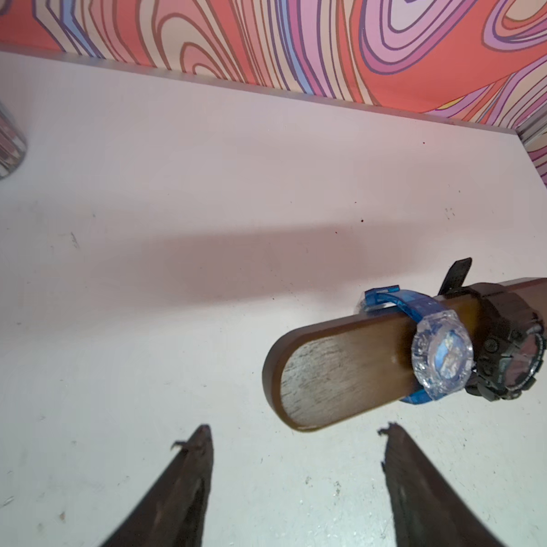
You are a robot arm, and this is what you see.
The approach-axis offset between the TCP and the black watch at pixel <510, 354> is 7.9 centimetres.
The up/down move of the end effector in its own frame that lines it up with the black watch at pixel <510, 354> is 3.8 centimetres down.
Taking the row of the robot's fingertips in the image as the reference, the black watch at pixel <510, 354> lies above it.
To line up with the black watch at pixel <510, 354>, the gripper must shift right.
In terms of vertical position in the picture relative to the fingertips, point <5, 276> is further up.
